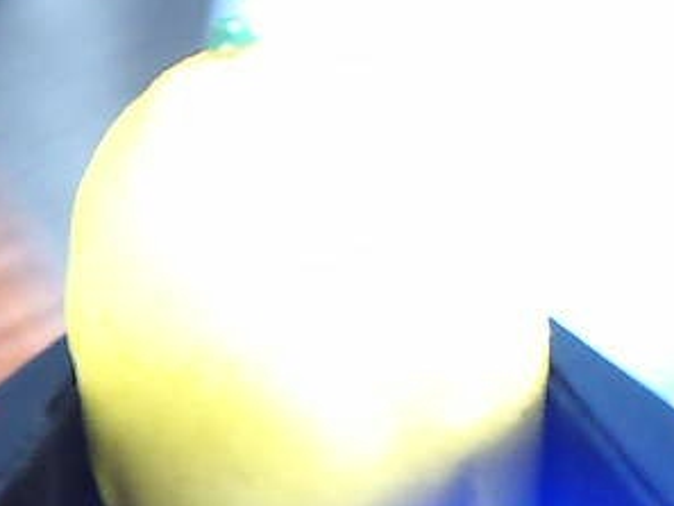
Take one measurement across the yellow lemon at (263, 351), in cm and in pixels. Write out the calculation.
Actual size: about 4.9 cm
Opposite edges: (73, 351), (545, 351)
Apparent size = 545 - 73 = 472 px
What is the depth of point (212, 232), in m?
0.096
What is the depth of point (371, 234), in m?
0.096
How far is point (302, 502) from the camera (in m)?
0.098
